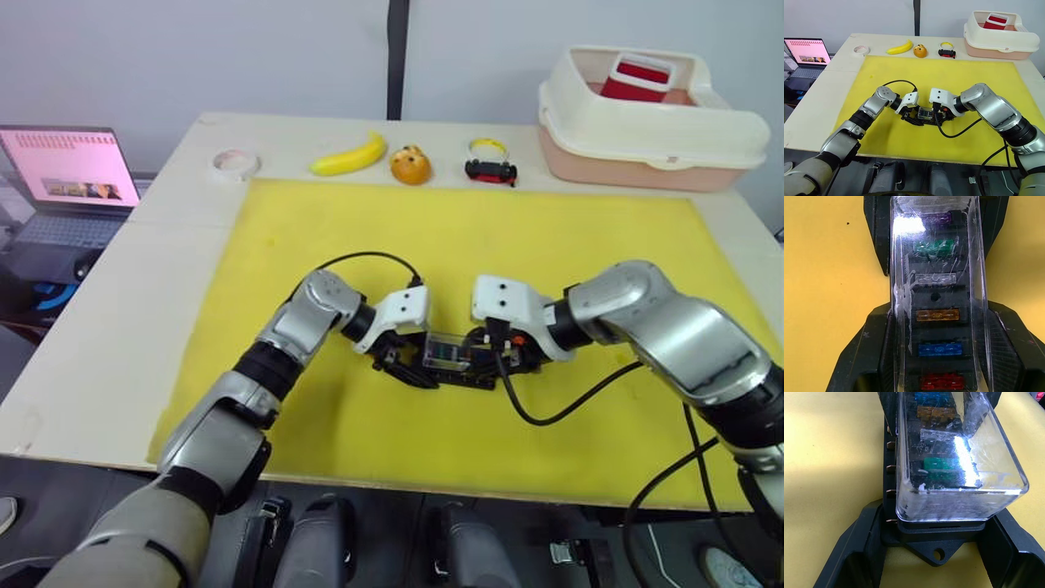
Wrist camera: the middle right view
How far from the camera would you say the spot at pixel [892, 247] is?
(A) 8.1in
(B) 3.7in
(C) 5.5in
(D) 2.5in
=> (B) 3.7in
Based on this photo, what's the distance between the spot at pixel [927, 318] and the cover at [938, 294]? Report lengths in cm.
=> 1.1cm
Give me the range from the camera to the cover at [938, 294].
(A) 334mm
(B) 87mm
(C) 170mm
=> (B) 87mm
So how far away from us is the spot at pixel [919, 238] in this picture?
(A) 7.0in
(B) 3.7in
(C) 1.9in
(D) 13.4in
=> (B) 3.7in
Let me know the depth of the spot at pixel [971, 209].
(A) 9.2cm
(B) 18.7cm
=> (A) 9.2cm
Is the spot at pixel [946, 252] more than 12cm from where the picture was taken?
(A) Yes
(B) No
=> (B) No
